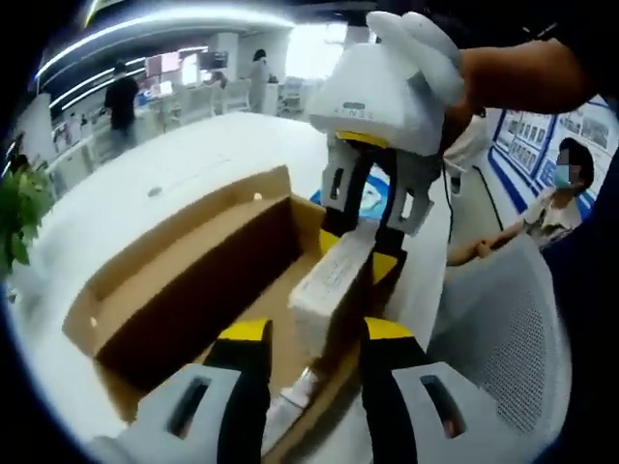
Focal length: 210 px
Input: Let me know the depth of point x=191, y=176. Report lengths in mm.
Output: 425
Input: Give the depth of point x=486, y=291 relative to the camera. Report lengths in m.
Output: 0.195
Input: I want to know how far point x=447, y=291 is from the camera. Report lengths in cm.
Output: 26.7
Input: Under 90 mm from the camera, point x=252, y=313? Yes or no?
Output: No
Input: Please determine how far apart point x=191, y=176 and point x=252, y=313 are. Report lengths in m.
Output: 0.390
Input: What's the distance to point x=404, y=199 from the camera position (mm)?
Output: 136
